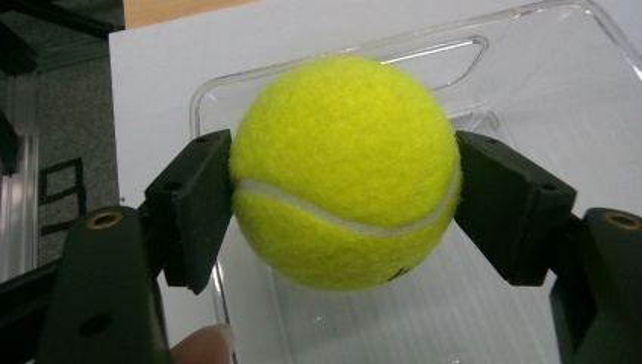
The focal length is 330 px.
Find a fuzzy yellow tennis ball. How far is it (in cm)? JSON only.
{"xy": [343, 170], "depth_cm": 7.7}
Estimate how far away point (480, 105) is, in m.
0.190
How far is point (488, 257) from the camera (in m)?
0.091
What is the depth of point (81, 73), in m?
1.075
